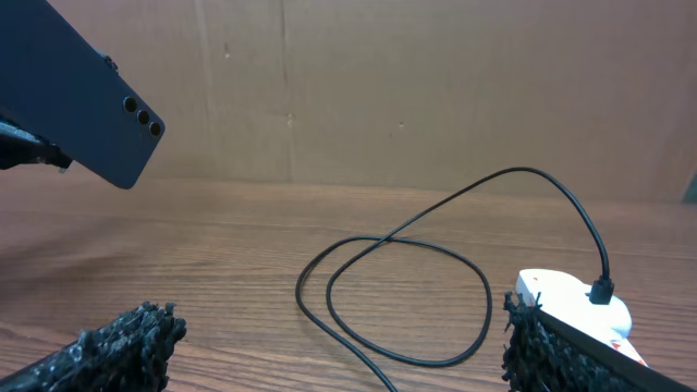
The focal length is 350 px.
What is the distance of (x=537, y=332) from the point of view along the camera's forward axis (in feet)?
0.276

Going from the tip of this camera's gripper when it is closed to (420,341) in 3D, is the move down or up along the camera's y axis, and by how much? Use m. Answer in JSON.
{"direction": "down", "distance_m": 0.099}

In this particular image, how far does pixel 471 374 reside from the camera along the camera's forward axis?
0.290 m

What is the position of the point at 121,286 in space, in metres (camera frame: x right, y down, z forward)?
(-0.250, 0.103, 0.392)

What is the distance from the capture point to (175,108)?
2.077 feet

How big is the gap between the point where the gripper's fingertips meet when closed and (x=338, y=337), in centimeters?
23.4

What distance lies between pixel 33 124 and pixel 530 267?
0.487 meters

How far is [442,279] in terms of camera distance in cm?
40.1

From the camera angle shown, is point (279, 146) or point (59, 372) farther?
point (279, 146)

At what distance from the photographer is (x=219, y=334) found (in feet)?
1.080

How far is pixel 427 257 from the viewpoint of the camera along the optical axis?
0.439 metres

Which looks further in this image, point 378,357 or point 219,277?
point 219,277

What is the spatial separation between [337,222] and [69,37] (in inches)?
14.15

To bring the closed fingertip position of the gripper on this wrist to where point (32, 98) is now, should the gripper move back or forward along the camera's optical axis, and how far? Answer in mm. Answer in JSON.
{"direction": "forward", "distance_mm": 139}

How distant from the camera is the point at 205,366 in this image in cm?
29.9

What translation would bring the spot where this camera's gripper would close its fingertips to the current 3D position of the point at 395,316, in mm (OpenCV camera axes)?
(50, 85, 254)

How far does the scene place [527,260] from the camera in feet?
1.411

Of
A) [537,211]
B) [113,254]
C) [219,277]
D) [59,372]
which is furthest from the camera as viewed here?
[537,211]

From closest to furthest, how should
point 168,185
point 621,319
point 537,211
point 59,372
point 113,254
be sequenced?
point 59,372, point 621,319, point 113,254, point 537,211, point 168,185

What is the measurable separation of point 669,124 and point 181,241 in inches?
28.89

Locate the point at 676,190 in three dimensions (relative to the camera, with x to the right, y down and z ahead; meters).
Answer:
(0.538, -0.008, 0.569)

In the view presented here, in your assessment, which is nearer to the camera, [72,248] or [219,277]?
[219,277]

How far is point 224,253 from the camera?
450mm

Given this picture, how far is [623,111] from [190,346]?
0.658 m

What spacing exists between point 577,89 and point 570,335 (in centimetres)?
57.9

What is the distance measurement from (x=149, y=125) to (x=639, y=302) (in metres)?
0.520

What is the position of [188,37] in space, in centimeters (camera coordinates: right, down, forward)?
(-26.0, -26.1, 58.4)
